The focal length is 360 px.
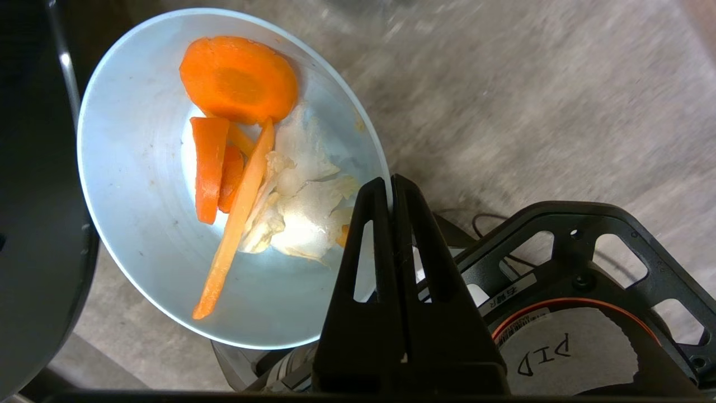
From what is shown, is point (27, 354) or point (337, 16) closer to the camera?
point (27, 354)

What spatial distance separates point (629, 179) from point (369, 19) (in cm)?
58.2

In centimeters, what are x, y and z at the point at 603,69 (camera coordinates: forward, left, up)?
(62.5, -42.3, 23.8)

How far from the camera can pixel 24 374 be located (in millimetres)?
389

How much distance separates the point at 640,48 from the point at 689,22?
0.247 ft

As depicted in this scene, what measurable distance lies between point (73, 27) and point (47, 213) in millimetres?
157

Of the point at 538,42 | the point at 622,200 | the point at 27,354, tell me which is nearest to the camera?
the point at 27,354

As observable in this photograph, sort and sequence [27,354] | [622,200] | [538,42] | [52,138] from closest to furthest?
[52,138], [27,354], [538,42], [622,200]

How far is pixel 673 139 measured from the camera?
664 mm

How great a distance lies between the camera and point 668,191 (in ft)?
2.307

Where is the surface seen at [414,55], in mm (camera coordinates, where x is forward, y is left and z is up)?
(637, -94, 267)

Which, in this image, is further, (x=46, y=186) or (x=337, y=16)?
(x=337, y=16)

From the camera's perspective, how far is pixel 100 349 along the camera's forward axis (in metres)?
1.014

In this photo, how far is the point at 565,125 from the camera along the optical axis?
0.666m

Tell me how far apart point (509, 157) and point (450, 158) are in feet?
0.372

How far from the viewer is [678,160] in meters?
0.678

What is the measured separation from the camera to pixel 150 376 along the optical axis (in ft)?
3.413

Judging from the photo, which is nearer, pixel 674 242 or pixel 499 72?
pixel 499 72

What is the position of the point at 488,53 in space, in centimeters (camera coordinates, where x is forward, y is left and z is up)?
(62.8, -22.2, 26.7)

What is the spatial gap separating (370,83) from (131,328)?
907 mm

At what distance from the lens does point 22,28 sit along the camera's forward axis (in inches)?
9.76

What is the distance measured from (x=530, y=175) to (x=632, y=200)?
21.5cm

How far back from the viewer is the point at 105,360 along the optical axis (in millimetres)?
1031
